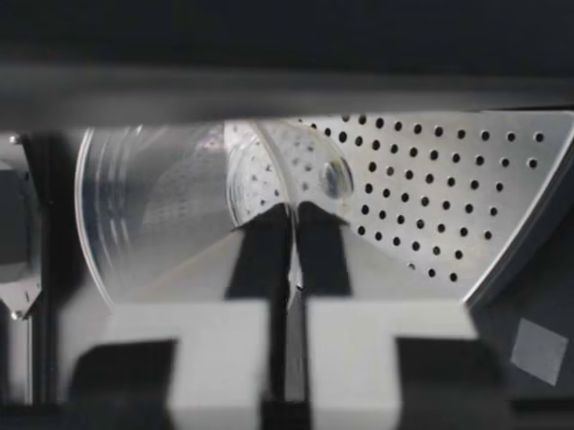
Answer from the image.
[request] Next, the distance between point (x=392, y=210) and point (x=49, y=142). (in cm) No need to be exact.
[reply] 46 cm
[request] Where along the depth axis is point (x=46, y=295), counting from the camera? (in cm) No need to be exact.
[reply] 61 cm
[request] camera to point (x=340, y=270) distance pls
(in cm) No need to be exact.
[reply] 8 cm
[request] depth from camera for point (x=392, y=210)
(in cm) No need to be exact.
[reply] 22 cm
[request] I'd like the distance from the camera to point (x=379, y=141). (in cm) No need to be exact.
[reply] 23 cm
